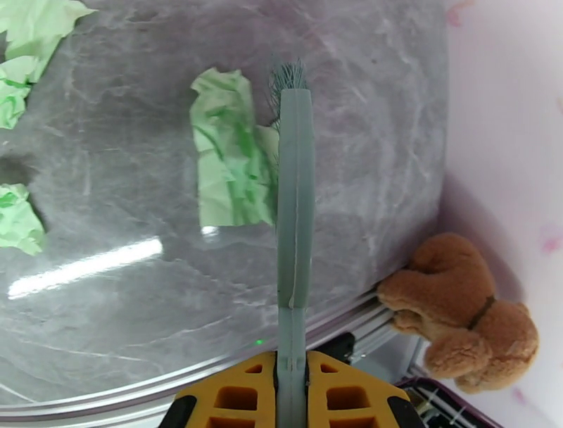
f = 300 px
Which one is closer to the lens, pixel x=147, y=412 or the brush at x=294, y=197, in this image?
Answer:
the brush at x=294, y=197
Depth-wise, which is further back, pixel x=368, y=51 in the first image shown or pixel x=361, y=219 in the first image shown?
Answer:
pixel x=361, y=219 in the first image shown
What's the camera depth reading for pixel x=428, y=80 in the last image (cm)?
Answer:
26.1 cm
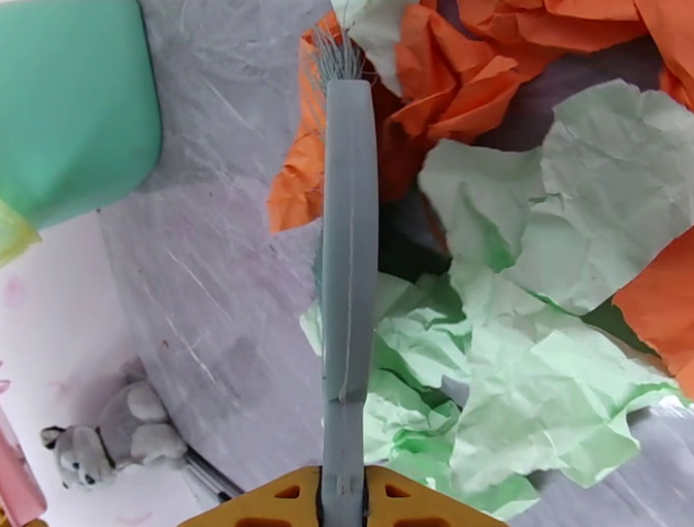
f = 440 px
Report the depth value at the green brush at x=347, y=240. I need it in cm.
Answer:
7.5 cm
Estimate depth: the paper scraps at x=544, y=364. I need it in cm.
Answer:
12.4 cm
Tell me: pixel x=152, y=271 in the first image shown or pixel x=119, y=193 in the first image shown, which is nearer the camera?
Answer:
pixel x=119, y=193 in the first image shown
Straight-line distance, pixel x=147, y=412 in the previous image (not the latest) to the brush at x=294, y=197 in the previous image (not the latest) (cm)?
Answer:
29.1 cm
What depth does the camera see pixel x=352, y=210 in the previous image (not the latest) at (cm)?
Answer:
26.0 cm
